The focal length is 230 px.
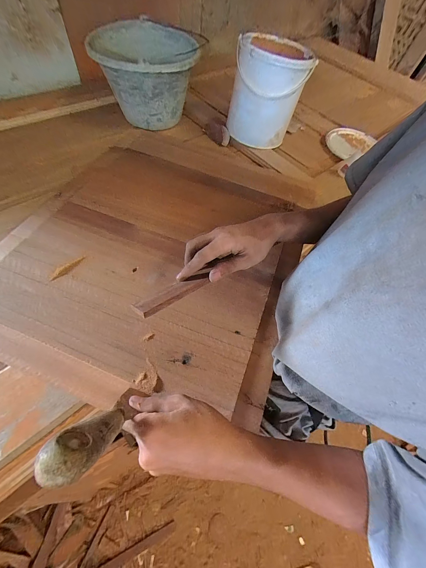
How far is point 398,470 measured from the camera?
8.78 inches

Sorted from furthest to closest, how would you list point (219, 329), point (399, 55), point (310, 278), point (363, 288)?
1. point (399, 55)
2. point (219, 329)
3. point (310, 278)
4. point (363, 288)

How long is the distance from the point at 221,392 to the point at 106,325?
0.643 feet

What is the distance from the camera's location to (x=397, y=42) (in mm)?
1352

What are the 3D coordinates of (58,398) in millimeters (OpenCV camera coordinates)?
(-208, 153, 305)

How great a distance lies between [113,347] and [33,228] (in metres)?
0.285

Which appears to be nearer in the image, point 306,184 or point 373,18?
point 306,184

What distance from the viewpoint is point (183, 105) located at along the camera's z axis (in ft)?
2.131

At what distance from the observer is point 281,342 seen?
32.5 centimetres

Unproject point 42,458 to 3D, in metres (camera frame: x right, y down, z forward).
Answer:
(-0.096, 0.098, 0.129)

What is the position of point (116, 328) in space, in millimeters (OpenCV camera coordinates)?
(-145, 66, 343)

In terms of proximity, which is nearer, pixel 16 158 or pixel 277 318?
pixel 277 318

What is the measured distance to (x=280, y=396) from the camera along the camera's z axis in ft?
1.207

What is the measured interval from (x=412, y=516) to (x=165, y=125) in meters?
0.862

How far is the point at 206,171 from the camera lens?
56.0cm

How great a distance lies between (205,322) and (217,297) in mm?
49

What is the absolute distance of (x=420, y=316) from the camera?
17.0 centimetres

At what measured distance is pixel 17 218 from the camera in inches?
17.76

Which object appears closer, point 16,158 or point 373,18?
point 16,158

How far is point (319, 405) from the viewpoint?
33.1 cm

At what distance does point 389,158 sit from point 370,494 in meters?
0.358

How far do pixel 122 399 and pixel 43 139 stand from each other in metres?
0.698

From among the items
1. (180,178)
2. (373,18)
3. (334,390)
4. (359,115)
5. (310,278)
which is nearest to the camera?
(334,390)
